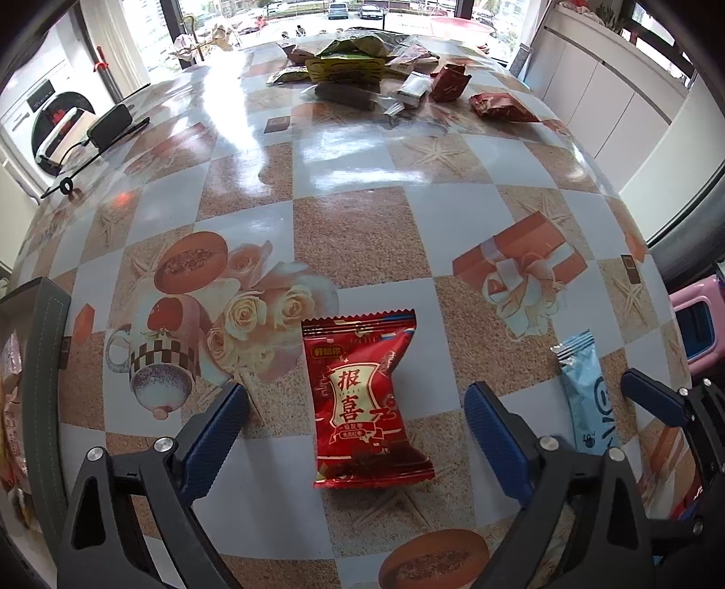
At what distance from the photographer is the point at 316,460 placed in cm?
10.3

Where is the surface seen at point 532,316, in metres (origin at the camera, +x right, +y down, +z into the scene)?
(0.092, 0.003, 0.125)

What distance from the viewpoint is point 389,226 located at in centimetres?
14.3

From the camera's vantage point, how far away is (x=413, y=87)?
18.5 centimetres

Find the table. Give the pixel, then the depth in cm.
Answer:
(362, 190), 15.2 cm

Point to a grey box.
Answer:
(47, 362)

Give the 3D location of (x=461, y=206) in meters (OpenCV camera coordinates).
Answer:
(0.063, -0.061, 0.149)

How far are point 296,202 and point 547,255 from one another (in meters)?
0.153

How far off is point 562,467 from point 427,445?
60 millimetres

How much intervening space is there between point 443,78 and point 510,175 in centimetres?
12.5

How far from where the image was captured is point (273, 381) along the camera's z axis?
0.378 feet

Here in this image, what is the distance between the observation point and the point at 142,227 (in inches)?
5.85

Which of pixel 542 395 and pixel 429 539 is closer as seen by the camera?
pixel 429 539

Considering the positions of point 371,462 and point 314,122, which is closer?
point 371,462

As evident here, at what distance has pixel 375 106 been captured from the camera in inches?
6.97

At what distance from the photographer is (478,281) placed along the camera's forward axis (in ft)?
0.431

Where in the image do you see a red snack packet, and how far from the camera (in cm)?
(362, 399), 9.4 cm

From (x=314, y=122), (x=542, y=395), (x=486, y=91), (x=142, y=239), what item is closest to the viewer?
(x=542, y=395)

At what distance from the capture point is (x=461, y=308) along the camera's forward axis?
12.7 centimetres

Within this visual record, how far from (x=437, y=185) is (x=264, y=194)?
4.18 inches
